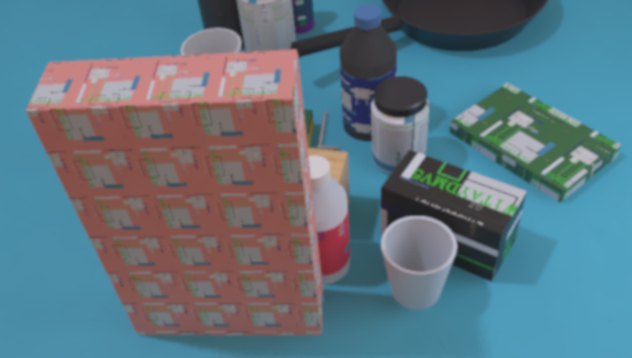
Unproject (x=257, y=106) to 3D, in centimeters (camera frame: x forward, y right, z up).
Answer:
(46.3, -4.0, 5.0)

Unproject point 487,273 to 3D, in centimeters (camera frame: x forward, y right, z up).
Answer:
(70.4, 17.3, -9.6)

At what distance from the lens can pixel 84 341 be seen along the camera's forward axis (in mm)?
691

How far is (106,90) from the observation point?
480 mm

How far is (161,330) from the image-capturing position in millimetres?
684

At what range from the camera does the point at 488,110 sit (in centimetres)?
86.0

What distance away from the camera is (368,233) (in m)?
0.766

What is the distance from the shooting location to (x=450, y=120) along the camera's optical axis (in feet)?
2.799

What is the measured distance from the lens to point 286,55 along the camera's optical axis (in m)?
0.492

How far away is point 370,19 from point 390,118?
0.111 meters

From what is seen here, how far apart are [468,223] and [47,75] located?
405mm

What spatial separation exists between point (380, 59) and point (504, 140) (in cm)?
17.9

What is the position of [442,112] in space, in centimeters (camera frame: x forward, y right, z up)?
(89.4, 16.3, 8.5)

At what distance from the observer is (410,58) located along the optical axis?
0.978m

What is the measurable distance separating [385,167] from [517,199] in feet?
0.592

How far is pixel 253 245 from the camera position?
0.575 metres
